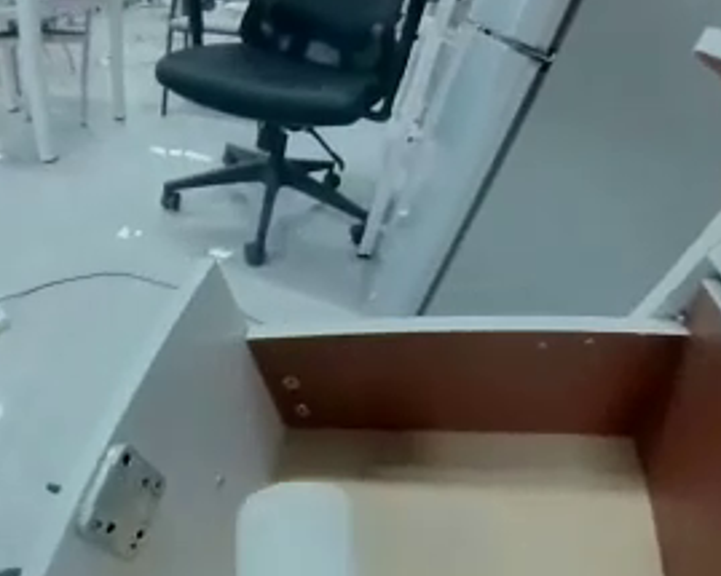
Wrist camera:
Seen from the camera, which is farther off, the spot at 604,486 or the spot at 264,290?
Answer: It's the spot at 264,290.
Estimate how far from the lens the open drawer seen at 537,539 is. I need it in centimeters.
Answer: 20.6 cm or so.
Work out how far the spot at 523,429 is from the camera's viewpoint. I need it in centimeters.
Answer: I'd estimate 26.3 cm.
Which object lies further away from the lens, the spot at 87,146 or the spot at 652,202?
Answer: The spot at 87,146 is more distant.
